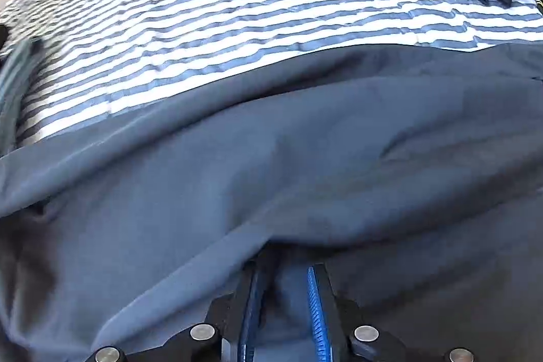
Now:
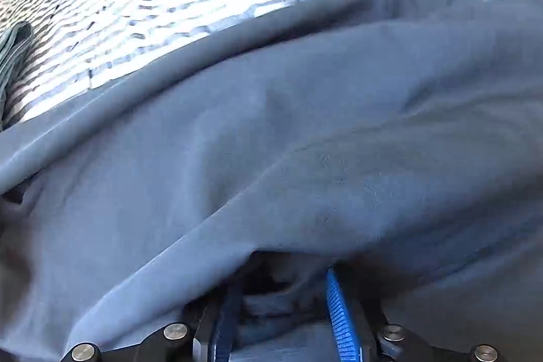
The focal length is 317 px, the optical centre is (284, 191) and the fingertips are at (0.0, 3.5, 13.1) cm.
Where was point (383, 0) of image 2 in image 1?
[371, 56]
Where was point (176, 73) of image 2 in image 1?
[195, 114]
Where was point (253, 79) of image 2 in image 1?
[262, 125]
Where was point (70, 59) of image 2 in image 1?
[85, 81]
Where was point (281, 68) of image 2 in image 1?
[286, 116]
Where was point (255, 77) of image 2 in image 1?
[264, 123]
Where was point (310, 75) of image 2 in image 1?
[310, 124]
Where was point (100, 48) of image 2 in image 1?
[116, 74]
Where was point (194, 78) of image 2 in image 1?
[210, 119]
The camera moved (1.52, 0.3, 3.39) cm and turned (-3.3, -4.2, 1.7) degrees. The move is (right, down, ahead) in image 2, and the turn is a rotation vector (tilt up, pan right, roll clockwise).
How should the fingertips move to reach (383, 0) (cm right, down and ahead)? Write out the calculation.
Match in image 1: (371, 56)
Lens distortion: too large to triangulate
Estimated depth ~ 15.6 cm
Right of the camera ~ 5.8 cm
Down from the camera ~ -11.3 cm
From the fingertips = (right, down, depth) - fingertips = (5.8, -11.3, 15.6) - (0.0, 3.5, 13.1) = (5.8, -14.8, 2.5) cm
Between the fingers? no
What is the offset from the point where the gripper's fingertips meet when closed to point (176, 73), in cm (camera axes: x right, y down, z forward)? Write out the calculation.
Match in image 1: (195, 114)
Lens distortion: too large to triangulate
Estimated depth ~ 15.2 cm
Right of the camera ~ -5.7 cm
Down from the camera ~ -6.2 cm
From the fingertips = (right, down, depth) - fingertips = (-5.7, -6.2, 15.2) - (0.0, 3.5, 13.1) = (-5.7, -9.7, 2.1) cm
Between the fingers? no
